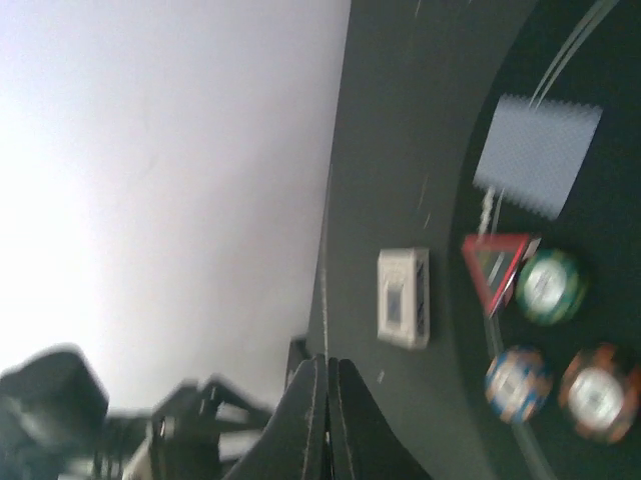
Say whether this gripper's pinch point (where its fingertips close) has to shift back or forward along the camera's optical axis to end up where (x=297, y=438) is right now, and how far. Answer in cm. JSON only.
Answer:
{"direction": "back", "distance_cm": 3.8}

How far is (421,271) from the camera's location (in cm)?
38.5

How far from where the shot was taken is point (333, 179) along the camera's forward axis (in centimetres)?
61.4

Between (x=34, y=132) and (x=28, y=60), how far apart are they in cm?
9.6

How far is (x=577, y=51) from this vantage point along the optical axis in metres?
0.246

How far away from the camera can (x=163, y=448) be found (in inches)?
12.10

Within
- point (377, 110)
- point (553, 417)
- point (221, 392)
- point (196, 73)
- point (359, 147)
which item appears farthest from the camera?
point (196, 73)

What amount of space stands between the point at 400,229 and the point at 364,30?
0.288 metres

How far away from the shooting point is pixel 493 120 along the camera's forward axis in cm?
31.0

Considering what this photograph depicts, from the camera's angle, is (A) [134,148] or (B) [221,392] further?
(A) [134,148]

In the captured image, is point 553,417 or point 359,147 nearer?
point 553,417

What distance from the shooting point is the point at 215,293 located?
725 millimetres

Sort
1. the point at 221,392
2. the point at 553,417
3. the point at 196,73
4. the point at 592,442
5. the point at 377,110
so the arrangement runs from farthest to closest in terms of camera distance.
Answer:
the point at 196,73, the point at 377,110, the point at 221,392, the point at 553,417, the point at 592,442

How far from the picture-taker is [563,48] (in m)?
0.254

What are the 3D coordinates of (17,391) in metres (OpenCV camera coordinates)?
(-0.232, 0.117, 0.301)

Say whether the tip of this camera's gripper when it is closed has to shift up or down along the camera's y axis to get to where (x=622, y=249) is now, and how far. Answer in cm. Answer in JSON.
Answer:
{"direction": "up", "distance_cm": 2.9}

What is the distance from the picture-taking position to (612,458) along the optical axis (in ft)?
0.729

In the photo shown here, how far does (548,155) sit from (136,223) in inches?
23.26

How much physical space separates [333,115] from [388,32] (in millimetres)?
228

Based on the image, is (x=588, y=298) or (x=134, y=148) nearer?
(x=588, y=298)

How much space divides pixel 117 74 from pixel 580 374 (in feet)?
2.119

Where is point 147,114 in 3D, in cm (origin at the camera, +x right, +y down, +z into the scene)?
(-25.8, -19.4, 59.6)

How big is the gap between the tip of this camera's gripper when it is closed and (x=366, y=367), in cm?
43.4

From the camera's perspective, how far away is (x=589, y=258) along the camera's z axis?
9.32 inches

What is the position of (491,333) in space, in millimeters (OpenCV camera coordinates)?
(138, 73, 307)

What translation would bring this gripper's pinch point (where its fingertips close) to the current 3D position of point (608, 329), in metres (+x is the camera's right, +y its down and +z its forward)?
(0.167, 0.018, 0.130)

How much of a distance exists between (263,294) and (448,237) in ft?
1.528
